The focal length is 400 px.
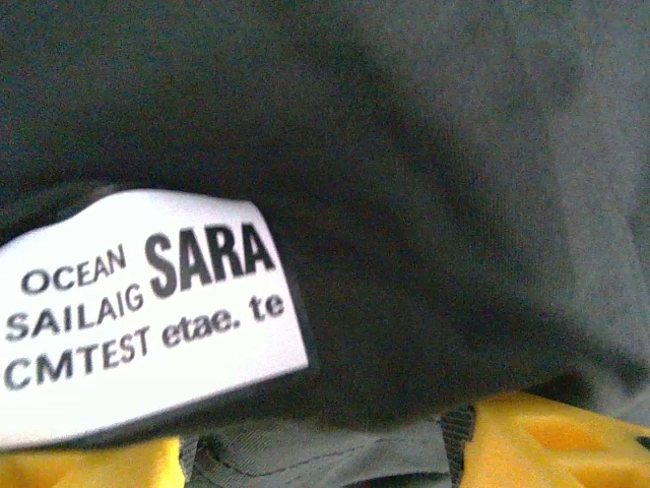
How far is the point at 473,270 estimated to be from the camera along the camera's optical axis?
79 mm

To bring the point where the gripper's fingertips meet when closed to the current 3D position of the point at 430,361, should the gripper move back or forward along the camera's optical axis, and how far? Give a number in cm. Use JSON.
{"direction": "back", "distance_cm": 1.8}

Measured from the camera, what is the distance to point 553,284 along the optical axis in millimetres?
81

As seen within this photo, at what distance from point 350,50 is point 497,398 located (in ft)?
0.228

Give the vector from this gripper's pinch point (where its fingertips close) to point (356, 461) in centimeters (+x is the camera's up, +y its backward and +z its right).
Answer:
(-2.7, -2.0, 1.0)

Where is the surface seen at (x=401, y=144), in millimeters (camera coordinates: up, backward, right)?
(19, -75, 16)

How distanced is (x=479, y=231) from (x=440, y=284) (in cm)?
1.3

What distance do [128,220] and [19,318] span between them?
0.022 metres

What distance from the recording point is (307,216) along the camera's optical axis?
0.076 m

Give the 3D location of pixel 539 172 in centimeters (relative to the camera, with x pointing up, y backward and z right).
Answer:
(1.5, -8.1, 4.5)

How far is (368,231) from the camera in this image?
77 mm

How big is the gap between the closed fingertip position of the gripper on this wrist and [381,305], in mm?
31

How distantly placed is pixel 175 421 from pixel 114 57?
0.057 m

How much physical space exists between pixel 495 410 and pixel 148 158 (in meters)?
0.076

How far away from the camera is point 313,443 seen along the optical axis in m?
0.094

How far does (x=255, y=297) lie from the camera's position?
2.75 inches

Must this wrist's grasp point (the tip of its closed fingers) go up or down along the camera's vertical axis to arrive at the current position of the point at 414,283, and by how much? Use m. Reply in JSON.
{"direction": "up", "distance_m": 0.027}

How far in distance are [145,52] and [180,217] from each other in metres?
0.026

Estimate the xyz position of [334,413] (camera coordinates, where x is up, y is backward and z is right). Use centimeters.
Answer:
(-2.9, -7.1, 0.3)

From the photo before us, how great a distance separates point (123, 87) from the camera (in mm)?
62

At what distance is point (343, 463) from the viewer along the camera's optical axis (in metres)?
0.112

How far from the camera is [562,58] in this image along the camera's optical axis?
0.252 ft
